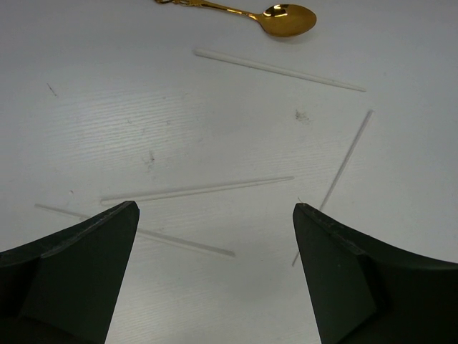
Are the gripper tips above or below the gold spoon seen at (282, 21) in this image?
below
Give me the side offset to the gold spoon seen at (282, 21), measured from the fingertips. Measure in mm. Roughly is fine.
right by 73
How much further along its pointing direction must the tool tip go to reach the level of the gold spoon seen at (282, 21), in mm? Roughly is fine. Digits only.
280
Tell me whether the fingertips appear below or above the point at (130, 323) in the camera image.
above
